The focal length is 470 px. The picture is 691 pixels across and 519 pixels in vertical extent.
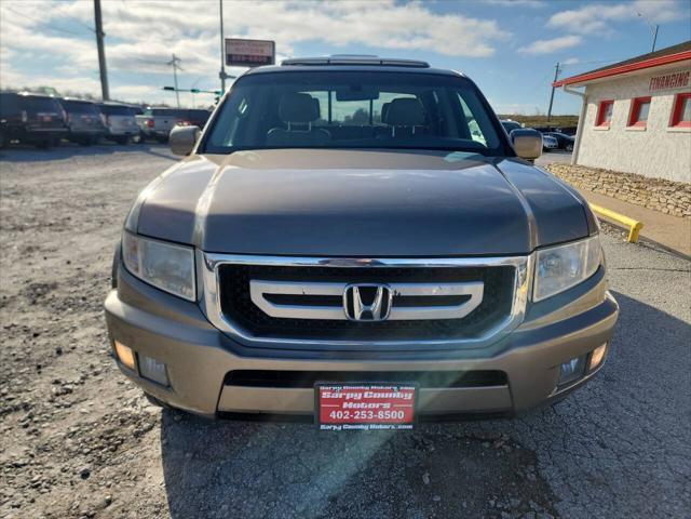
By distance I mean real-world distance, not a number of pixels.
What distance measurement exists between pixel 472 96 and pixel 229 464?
2.71m

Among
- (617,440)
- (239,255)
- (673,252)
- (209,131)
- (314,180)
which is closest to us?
(239,255)

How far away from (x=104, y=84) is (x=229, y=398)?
3289 cm

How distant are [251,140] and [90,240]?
3.80m

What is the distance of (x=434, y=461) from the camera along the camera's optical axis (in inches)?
85.8

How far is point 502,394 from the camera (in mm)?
1730

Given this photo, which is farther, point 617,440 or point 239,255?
point 617,440

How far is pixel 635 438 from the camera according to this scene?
2371mm

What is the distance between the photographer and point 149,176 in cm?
1180

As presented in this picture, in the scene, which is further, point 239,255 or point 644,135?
point 644,135

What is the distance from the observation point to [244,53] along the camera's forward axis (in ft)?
154

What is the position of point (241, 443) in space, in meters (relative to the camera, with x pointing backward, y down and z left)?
(-2.28, 0.90, 0.51)

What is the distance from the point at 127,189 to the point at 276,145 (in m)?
8.02

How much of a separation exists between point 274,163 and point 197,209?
1.96 ft

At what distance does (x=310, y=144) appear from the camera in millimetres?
2727

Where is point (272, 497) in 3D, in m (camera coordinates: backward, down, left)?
(-1.97, 1.01, 0.31)

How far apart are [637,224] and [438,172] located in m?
5.20

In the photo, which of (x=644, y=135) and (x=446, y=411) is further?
(x=644, y=135)

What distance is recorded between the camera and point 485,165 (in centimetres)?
230

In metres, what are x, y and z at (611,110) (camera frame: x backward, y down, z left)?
(-12.81, -4.07, -7.30)

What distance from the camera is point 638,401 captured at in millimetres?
2686

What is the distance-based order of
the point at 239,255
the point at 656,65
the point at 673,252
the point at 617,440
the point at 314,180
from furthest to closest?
the point at 656,65 > the point at 673,252 > the point at 617,440 > the point at 314,180 > the point at 239,255

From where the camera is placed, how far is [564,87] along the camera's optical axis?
14648mm
